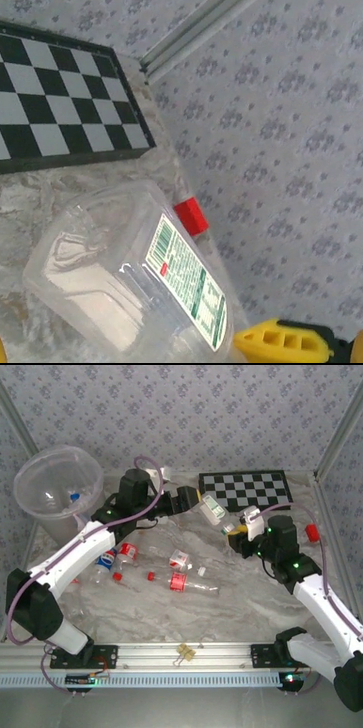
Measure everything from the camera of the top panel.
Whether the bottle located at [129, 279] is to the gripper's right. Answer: no
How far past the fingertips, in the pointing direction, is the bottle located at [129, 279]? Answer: 5.2 centimetres
